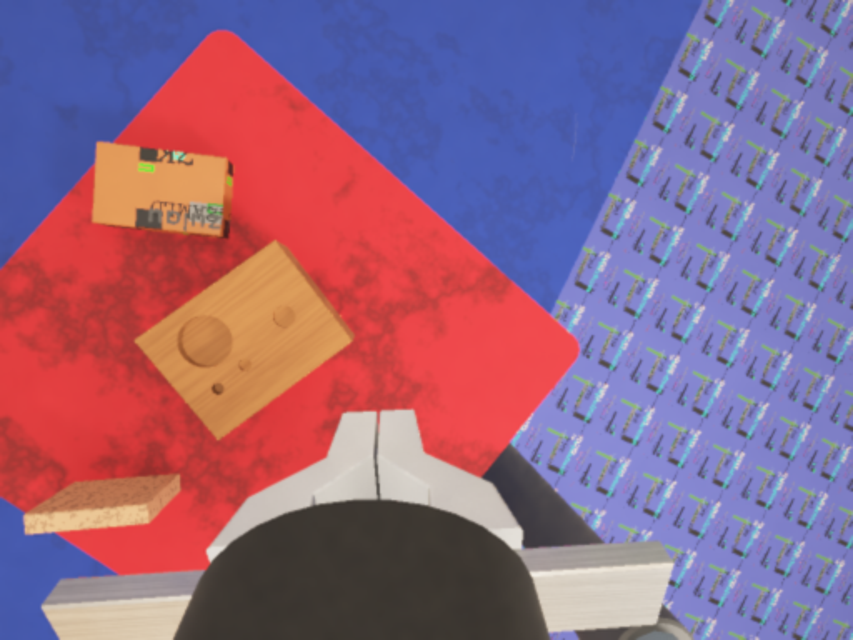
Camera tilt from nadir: 8°
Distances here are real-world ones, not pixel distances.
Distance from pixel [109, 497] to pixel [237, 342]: 0.144 m
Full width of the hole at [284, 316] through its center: 0.015 m
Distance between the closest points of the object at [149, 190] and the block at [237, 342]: 0.030 m
